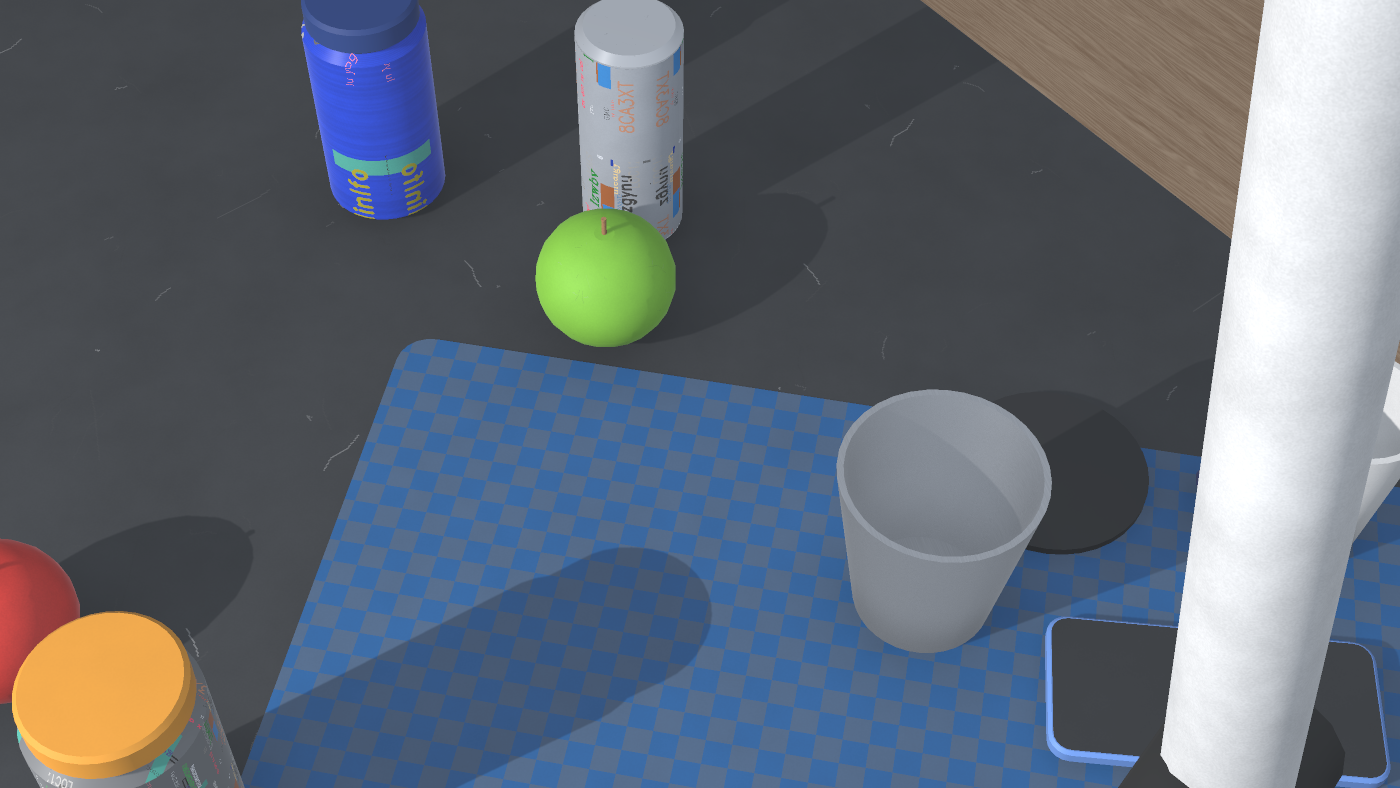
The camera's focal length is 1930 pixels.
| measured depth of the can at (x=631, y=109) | 94cm |
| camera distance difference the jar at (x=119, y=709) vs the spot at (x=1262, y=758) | 10cm |
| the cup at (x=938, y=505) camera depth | 89cm |
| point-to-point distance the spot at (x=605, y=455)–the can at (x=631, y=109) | 17cm |
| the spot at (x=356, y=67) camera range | 94cm |
